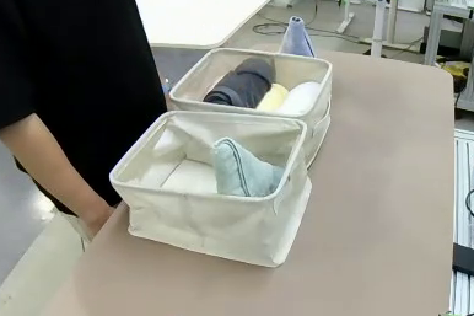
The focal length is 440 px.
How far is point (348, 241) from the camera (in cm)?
72.4
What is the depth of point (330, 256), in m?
0.702
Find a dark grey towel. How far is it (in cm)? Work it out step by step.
Pixel: (244, 86)
Edge pixels: (228, 73), (258, 103)
Size in pixels = √((258 − 228)² + (103 − 73)²) = 42 px
Real size ≈ 8.3 cm
Depth = focal length × real size / size in pixels = 440 × 8.3 / 42 = 87.0 cm
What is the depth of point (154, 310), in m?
0.623
